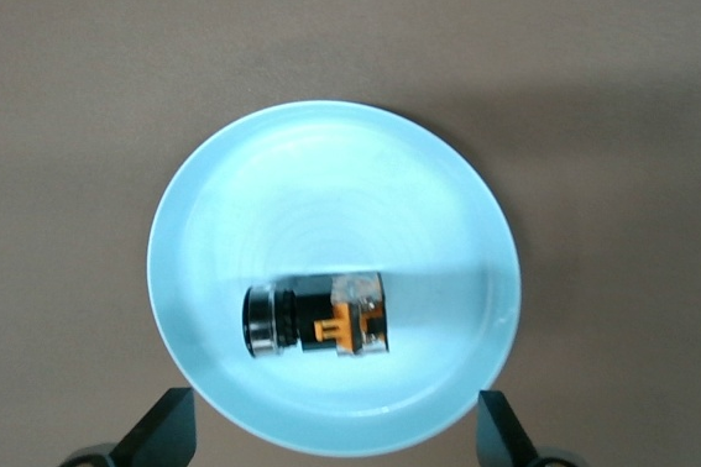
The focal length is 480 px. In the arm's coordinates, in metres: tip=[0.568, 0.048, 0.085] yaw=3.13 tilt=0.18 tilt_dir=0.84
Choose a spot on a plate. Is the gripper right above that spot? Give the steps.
Plate: at (339, 180)
Spot straight below the gripper: (357, 347)
Offset right in the picture ≈ -0.012 m
Offset up in the picture ≈ 0.071 m
Picture right, in the arm's axes = (cos(yaw), sin(yaw)) = (cos(3.13), sin(3.13)) = (-1.000, 0.012)
Picture up, in the arm's axes = (-sin(yaw), cos(yaw)) = (-0.012, -1.000)
Move = offset right × picture right + offset up × picture up = -0.012 × (-1.000, 0.012) + 0.071 × (-0.012, -1.000) = (0.011, -0.071) m
New position = tip + move = (0.568, 0.048) + (0.011, -0.071) = (0.579, -0.023) m
Length of the move = √(0.011² + (-0.071)²) = 0.072 m
Lined up (within 0.02 m)? 0.072 ≥ 0.02, so no
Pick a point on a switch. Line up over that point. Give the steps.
Switch: at (318, 316)
Spot straight below the gripper: (357, 347)
Offset right in the picture ≈ -0.017 m
Offset up in the picture ≈ 0.013 m
Picture right, in the arm's axes = (cos(yaw), sin(yaw)) = (cos(3.13), sin(3.13)) = (-1.000, 0.012)
Picture up, in the arm's axes = (-sin(yaw), cos(yaw)) = (-0.012, -1.000)
Move = offset right × picture right + offset up × picture up = -0.017 × (-1.000, 0.012) + 0.013 × (-0.012, -1.000) = (0.017, -0.013) m
New position = tip + move = (0.568, 0.048) + (0.017, -0.013) = (0.585, 0.035) m
Length of the move = √(0.017² + (-0.013)²) = 0.021 m
Lined up already (within 0.02 m)? 0.021 ≥ 0.02, so no
